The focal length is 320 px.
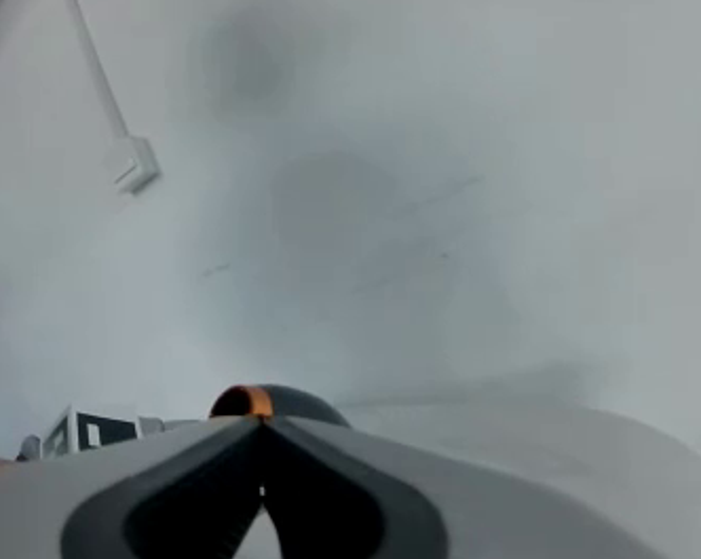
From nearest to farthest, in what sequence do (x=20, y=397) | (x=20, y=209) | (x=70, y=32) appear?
(x=70, y=32) → (x=20, y=209) → (x=20, y=397)

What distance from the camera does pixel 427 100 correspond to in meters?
0.450

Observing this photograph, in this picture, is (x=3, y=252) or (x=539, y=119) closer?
(x=539, y=119)

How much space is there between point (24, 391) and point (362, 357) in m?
1.272

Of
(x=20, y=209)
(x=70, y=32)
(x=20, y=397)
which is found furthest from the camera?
(x=20, y=397)

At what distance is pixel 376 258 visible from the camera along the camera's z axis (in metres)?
0.519

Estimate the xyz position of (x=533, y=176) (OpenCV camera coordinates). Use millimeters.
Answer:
(285, -151, 464)

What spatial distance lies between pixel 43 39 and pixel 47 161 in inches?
14.10

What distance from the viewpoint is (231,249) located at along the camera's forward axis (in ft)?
1.775

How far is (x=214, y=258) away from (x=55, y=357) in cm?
69.9

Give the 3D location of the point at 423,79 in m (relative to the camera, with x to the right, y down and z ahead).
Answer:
(0.123, -0.300, 0.442)

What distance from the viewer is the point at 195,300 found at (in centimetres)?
57.7

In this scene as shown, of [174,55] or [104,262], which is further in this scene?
[104,262]

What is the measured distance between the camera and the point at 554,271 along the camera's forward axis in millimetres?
495

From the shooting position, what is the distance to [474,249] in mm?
500

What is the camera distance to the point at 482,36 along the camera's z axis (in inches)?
16.38

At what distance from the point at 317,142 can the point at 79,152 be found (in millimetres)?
566

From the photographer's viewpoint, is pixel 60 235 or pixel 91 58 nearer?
pixel 91 58

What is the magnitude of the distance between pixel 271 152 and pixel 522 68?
0.423 m

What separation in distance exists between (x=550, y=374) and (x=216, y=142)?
71.3cm

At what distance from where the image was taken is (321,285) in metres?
0.540

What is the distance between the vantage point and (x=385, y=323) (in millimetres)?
544

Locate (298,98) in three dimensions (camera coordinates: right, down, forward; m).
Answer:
(-0.073, -0.294, 0.464)
